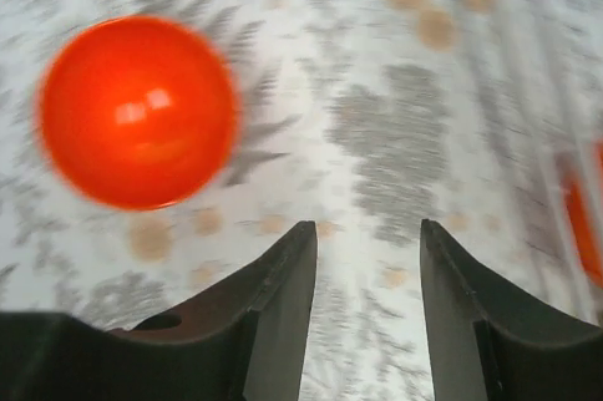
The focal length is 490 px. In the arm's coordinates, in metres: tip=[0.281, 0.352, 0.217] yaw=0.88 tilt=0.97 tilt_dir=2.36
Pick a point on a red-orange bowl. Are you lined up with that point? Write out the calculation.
Red-orange bowl: at (140, 112)
Spot straight below the gripper: (335, 222)
Error right in the picture ~ -0.124 m
Error up in the picture ~ 0.068 m
Picture right, in the arm's axes = (cos(yaw), sin(yaw)) = (cos(0.88), sin(0.88)) = (0.637, 0.771)
Picture up, in the arm's axes = (-sin(yaw), cos(yaw)) = (-0.771, 0.637)
Move = error right * picture right + error up * picture up = -0.124 * (0.637, 0.771) + 0.068 * (-0.771, 0.637) = (-0.131, -0.052) m
Target = tip + move = (0.281, 0.352) + (-0.131, -0.052) = (0.150, 0.300) m
Distance to move = sqrt((-0.131)**2 + (-0.052)**2) = 0.141 m
Lined up (within 0.02 m)? 0.141 >= 0.02, so no
